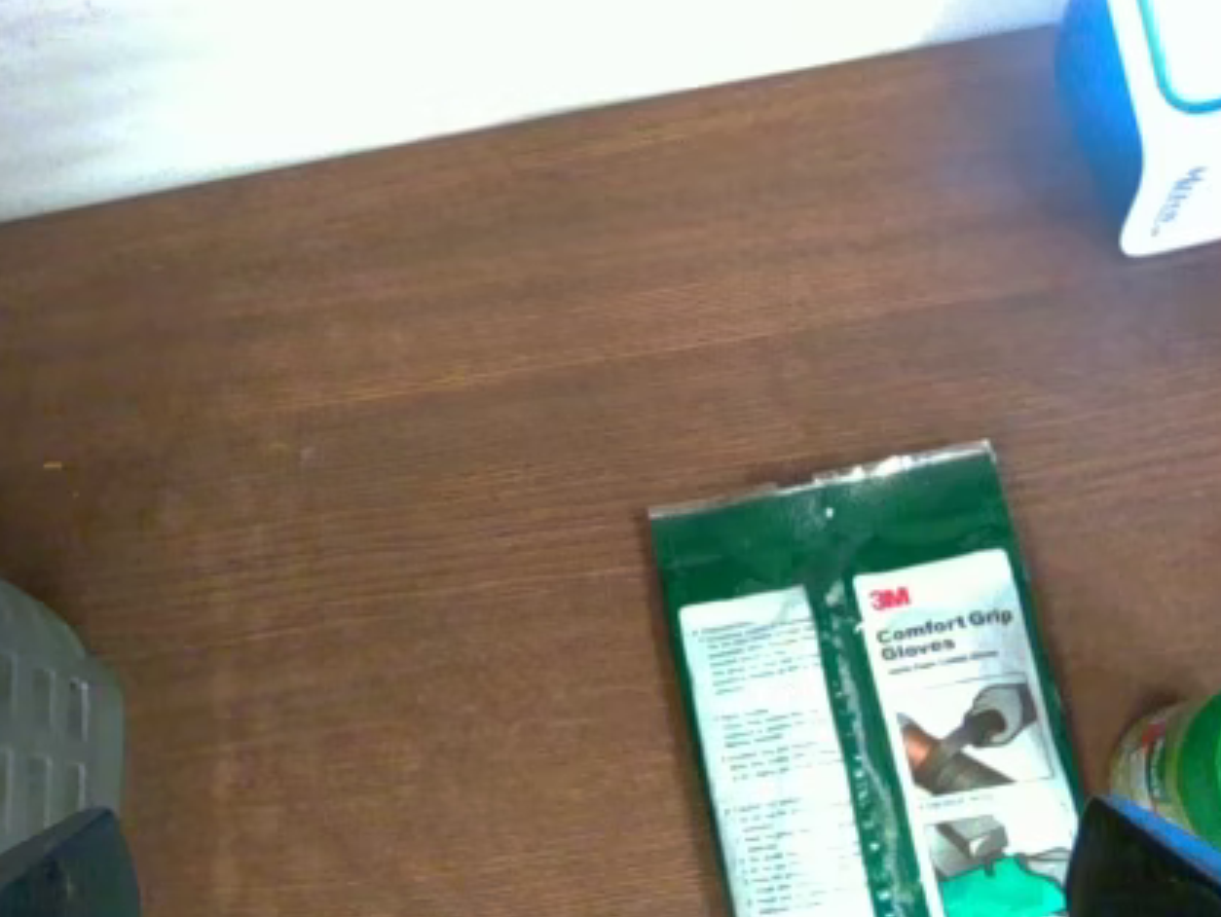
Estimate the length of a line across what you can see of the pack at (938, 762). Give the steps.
Physical span ≈ 13.4 cm
Endpoints: (710, 810), (1067, 735)
Span in the image = √((1067 − 710)² + (810 − 735)²) = 365 px
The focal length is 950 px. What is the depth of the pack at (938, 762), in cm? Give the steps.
Distance from the camera = focal length × physical span / span in the image = 950 × 13.4 / 365 = 34.9 cm
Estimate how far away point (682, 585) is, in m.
0.388
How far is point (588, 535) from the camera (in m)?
0.409
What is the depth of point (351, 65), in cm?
45.1
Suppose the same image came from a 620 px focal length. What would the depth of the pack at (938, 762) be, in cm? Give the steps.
Distance from the camera = focal length × physical span / span in the image = 620 × 13.4 / 365 = 22.8 cm
